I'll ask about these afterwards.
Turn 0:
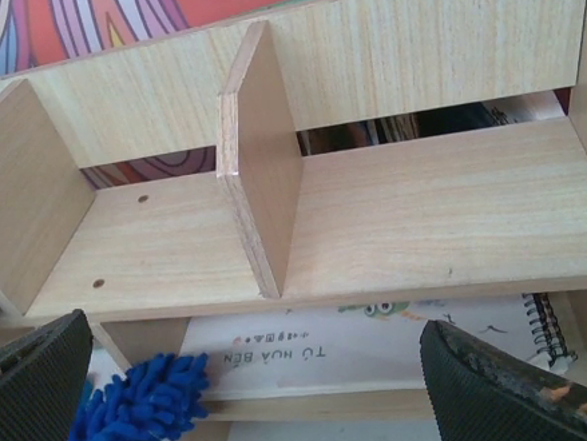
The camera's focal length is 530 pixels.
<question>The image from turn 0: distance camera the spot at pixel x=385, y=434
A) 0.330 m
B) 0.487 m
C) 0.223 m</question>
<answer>B)</answer>
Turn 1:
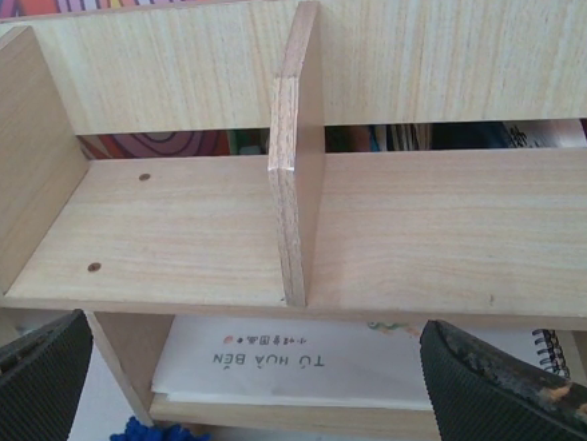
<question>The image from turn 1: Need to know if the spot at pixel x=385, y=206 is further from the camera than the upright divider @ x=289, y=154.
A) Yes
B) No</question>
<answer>A)</answer>
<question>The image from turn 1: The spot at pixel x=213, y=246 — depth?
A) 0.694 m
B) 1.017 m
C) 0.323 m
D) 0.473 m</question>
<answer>C)</answer>
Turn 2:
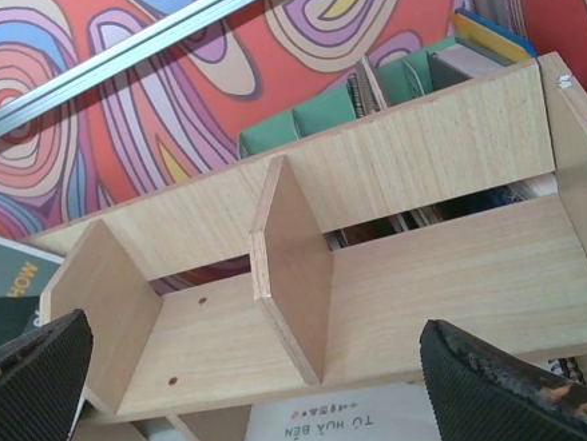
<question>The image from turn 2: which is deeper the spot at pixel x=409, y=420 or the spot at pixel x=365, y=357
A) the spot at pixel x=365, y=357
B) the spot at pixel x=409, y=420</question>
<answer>B)</answer>
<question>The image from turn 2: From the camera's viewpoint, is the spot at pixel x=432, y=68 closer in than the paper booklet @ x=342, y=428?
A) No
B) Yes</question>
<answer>A)</answer>
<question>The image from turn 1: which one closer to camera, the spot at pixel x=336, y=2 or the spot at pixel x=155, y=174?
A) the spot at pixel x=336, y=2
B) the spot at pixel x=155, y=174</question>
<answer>A)</answer>
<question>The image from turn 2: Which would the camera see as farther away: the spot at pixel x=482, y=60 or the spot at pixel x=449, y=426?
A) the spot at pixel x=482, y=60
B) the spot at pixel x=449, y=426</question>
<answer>A)</answer>
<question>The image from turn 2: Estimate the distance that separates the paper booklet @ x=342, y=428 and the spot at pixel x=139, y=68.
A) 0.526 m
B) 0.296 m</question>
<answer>A)</answer>
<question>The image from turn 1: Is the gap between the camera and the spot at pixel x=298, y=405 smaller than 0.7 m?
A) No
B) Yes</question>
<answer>B)</answer>
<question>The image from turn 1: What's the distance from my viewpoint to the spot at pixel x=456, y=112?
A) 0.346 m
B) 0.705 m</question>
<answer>A)</answer>
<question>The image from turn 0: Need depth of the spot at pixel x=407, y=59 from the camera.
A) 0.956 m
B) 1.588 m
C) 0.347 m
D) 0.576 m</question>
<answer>C)</answer>
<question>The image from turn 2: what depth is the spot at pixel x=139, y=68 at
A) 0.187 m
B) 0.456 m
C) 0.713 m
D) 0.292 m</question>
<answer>C)</answer>
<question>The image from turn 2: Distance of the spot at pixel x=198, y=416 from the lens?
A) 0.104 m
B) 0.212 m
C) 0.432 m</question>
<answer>C)</answer>
